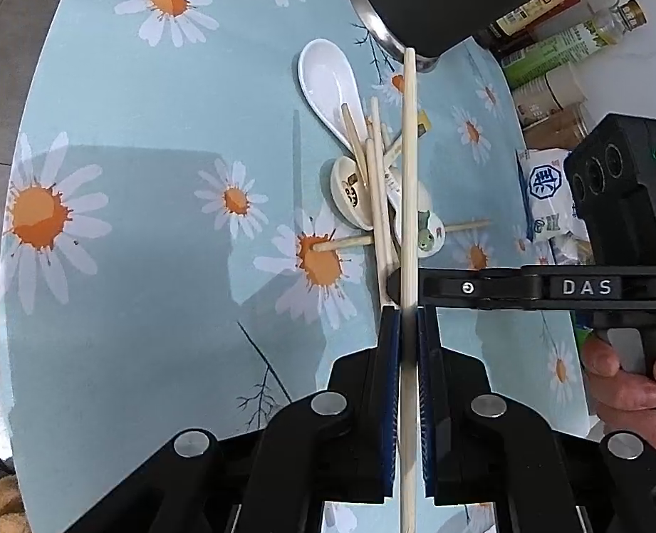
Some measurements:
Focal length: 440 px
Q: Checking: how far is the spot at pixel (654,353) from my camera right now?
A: Approx. 16.3 cm
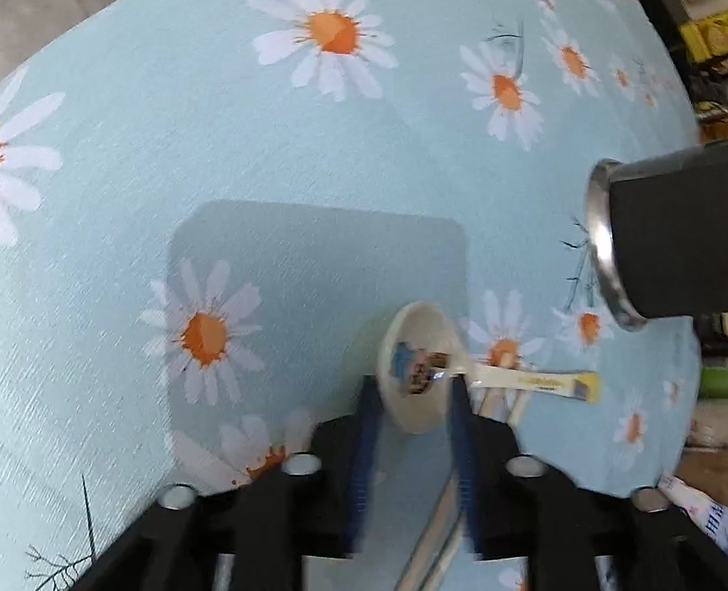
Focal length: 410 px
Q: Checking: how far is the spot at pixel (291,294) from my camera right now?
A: Approx. 12.1 cm
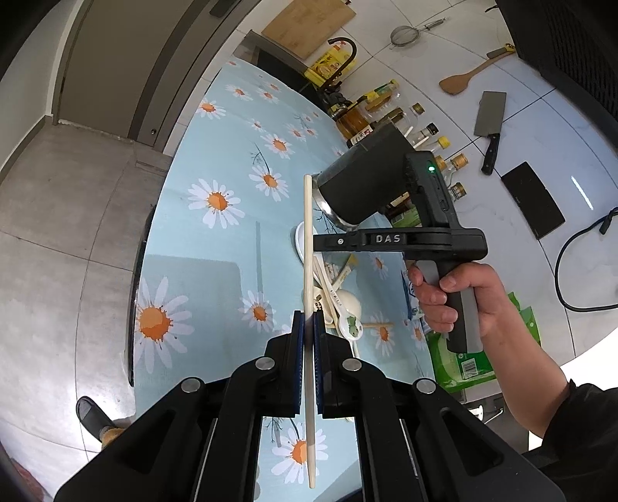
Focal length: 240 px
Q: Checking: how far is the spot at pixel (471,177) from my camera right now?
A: Approx. 47.0 cm
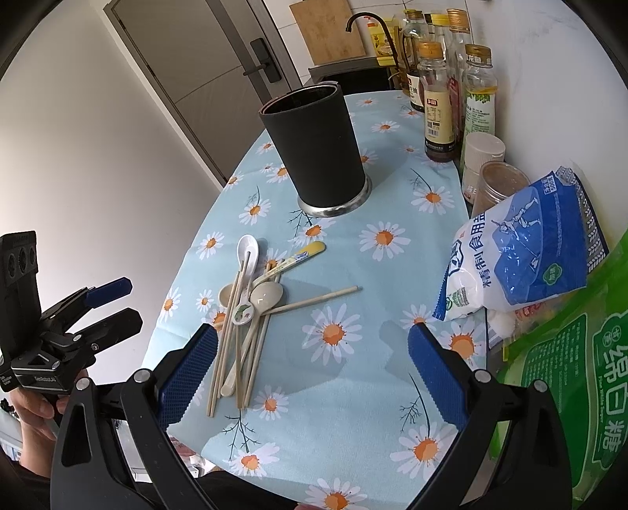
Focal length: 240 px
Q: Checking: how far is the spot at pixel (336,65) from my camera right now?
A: Approx. 85.0 cm
